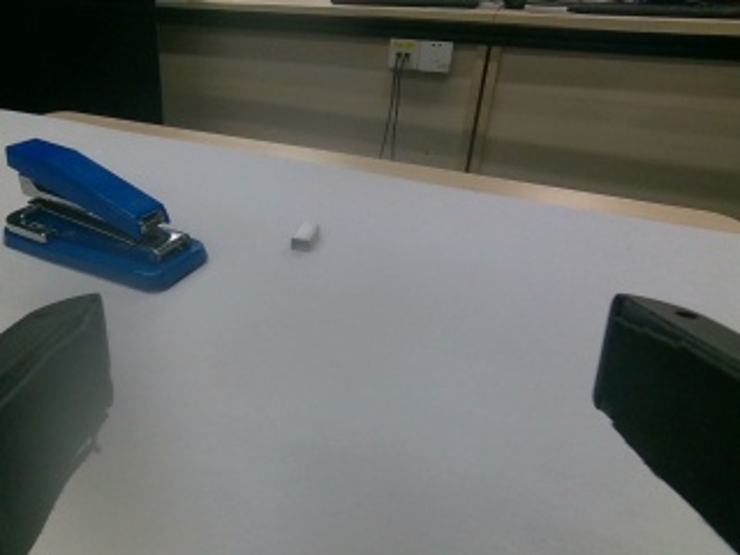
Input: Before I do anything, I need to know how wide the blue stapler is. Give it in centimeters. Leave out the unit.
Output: 5.8
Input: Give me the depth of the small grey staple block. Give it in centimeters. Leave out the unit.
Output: 31.9
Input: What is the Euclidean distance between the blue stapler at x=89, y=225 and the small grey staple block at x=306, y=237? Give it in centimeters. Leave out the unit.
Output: 13.0
